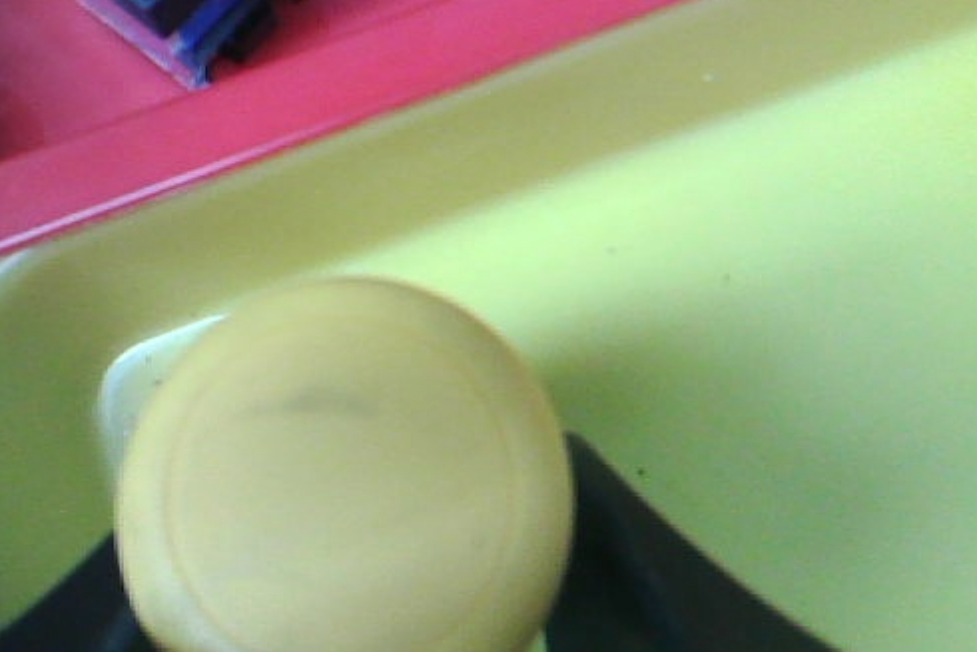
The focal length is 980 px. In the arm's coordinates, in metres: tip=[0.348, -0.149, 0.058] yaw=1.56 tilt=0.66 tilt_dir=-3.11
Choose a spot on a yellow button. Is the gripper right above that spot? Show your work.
Yellow button: at (345, 493)
Going straight down, the gripper lands at: (398, 519)
Error right in the image ≈ -0.003 m
Error up in the image ≈ 0.001 m
Image right, in the arm's axes = (cos(yaw), sin(yaw)) = (cos(1.56), sin(1.56)) = (0.011, 1.000)
Image up, in the arm's axes = (-sin(yaw), cos(yaw)) = (-1.000, 0.011)
Move = error right × image right + error up × image up = -0.003 × (0.011, 1.000) + 0.001 × (-1.000, 0.011) = (-0.001, -0.003) m
Goal = tip + move = (0.348, -0.149) + (-0.001, -0.003) = (0.347, -0.152) m
Distance to move = √((-0.001)² + (-0.003)²) = 0.003 m
Lined up (within 0.02 m)? 0.003 < 0.02, so yes
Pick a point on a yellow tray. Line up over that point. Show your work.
Yellow tray: at (730, 214)
Going straight down, the gripper lands at: (398, 519)
Error right in the image ≈ 0.056 m
Error up in the image ≈ 0.051 m
Image right, in the arm's axes = (cos(yaw), sin(yaw)) = (cos(1.56), sin(1.56)) = (0.011, 1.000)
Image up, in the arm's axes = (-sin(yaw), cos(yaw)) = (-1.000, 0.011)
Move = error right × image right + error up × image up = 0.056 × (0.011, 1.000) + 0.051 × (-1.000, 0.011) = (-0.050, 0.057) m
Goal = tip + move = (0.348, -0.149) + (-0.050, 0.057) = (0.298, -0.092) m
Distance to move = √((-0.050)² + 0.057²) = 0.076 m
Lined up already (within 0.02 m)? 0.076 ≥ 0.02, so no
